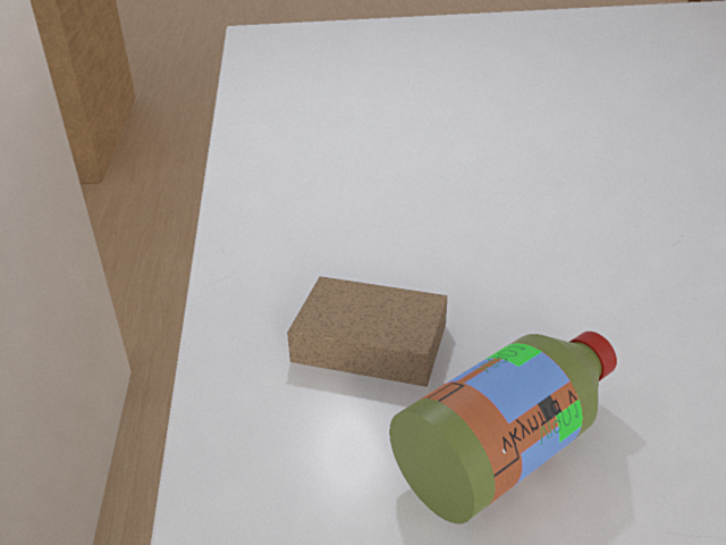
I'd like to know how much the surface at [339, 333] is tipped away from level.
1 degree

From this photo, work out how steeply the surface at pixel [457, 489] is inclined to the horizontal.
90 degrees

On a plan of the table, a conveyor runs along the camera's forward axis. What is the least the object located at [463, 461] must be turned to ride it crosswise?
39 degrees

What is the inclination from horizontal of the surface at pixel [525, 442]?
62 degrees

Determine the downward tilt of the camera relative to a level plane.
35 degrees

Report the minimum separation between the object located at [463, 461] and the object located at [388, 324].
0.036 m

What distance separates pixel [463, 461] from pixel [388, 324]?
0.149 m

